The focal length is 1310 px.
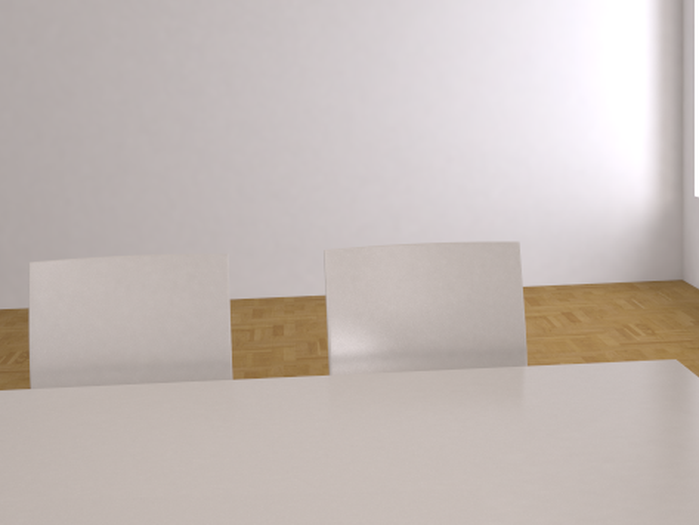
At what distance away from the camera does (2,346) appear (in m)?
6.54

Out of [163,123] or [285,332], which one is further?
[163,123]

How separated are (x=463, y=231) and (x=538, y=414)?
5.21 metres

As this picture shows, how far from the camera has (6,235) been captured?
24.5 ft

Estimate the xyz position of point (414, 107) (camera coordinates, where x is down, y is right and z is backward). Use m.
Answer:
(-0.89, 0.37, -7.47)

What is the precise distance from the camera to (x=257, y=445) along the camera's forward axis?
2.29 m

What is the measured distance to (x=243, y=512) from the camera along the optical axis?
1.96 m

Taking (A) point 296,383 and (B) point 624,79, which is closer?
(A) point 296,383

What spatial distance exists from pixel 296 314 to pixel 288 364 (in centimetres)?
115

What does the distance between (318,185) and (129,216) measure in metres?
1.10

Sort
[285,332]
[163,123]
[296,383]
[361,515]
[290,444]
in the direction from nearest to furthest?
[361,515] → [290,444] → [296,383] → [285,332] → [163,123]

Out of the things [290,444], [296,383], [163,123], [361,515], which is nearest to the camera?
[361,515]

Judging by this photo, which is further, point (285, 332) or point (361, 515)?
point (285, 332)

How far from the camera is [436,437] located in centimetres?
230

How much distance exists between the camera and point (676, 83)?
24.7ft

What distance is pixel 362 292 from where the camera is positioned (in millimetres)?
3144

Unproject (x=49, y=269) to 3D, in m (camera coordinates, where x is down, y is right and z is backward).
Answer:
(0.02, -0.71, -3.12)

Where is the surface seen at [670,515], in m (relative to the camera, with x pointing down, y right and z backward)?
(0.36, 0.46, -1.88)

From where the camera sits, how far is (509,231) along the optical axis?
7614 millimetres

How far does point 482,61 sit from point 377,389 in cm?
506

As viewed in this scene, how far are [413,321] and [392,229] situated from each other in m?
4.45

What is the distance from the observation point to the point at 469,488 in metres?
2.03

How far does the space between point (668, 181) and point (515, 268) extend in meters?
4.72
